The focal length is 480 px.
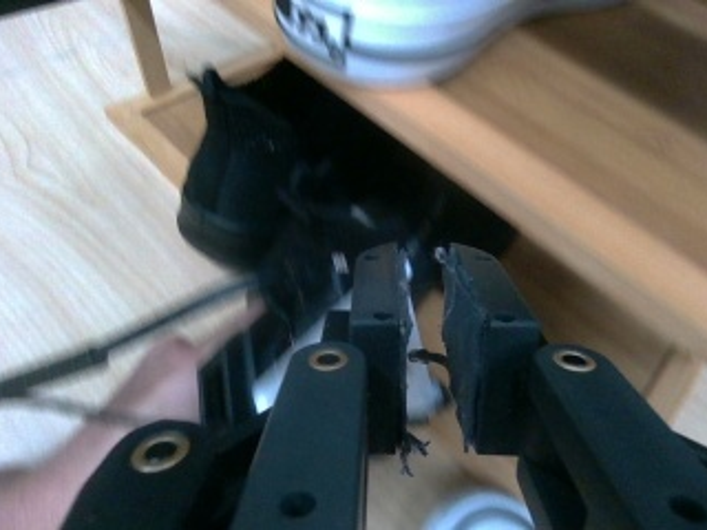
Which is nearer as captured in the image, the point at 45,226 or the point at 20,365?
the point at 20,365

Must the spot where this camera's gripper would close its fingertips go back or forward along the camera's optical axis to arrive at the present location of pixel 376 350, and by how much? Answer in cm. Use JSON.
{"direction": "back", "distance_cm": 3.4}

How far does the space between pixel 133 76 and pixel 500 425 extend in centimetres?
46.9

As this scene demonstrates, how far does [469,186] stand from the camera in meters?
0.149

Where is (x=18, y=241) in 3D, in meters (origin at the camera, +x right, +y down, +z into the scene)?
(-0.225, -0.016, 0.332)

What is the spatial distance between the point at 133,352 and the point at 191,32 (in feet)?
1.148

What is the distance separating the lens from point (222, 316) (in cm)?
31.4

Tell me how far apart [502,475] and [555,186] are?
0.627 feet

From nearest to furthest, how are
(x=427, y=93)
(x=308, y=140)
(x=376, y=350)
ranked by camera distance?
(x=376, y=350)
(x=427, y=93)
(x=308, y=140)

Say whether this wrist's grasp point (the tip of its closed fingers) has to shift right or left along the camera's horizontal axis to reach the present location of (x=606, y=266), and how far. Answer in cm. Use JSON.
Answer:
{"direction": "right", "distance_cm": 5.6}

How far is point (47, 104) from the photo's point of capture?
409 mm

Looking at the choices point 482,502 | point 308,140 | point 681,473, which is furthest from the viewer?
point 308,140

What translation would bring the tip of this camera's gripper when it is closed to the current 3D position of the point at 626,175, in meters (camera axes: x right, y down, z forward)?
(0.077, -0.036, 0.044)

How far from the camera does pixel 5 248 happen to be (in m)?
0.328

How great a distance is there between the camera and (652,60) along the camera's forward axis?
0.202 m

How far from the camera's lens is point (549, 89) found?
0.179 metres

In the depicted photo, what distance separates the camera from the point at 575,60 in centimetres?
19.3

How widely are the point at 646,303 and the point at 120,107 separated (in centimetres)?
41.6

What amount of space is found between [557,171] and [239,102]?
163 mm

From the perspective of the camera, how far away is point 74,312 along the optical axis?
1.008 ft

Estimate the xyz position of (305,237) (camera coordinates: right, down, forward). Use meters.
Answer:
(-0.019, -0.011, 0.201)

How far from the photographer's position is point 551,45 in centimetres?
19.8

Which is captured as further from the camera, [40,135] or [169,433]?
[40,135]

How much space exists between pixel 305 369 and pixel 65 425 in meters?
0.260

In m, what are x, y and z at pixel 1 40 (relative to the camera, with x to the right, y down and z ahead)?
(-0.322, -0.205, 0.451)

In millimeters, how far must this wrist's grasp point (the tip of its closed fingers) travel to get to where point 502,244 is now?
257
